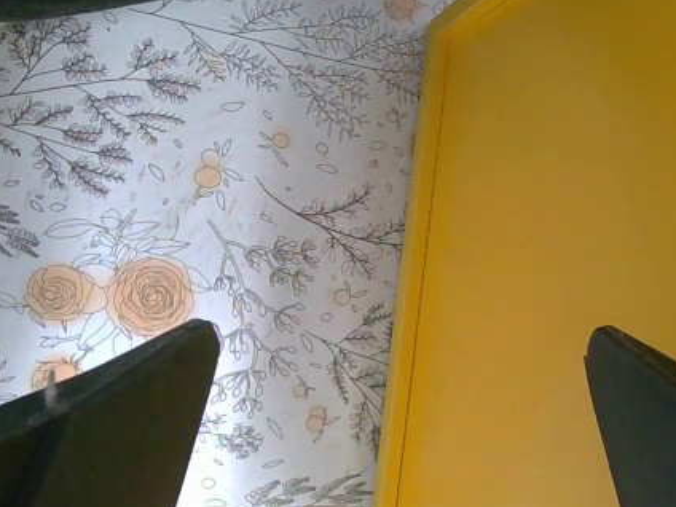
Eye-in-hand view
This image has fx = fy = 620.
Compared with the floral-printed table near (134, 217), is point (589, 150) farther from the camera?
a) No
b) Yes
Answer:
a
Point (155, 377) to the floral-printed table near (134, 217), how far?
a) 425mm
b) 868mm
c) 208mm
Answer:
c
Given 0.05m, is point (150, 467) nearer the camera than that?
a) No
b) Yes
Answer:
a
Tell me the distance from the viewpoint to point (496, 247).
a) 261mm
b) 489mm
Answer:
a
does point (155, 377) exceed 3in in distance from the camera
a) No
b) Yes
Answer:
b
